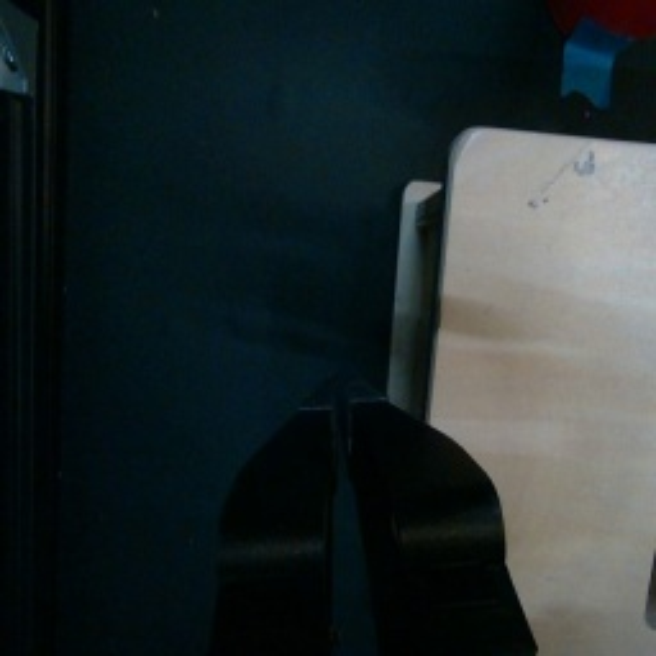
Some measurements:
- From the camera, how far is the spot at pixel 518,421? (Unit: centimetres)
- 12 cm
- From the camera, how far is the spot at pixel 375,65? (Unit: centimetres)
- 22 cm
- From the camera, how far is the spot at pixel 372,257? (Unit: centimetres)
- 22 cm
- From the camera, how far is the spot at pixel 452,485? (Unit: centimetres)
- 8 cm
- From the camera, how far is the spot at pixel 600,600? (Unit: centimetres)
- 13 cm
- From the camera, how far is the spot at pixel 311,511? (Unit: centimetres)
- 7 cm
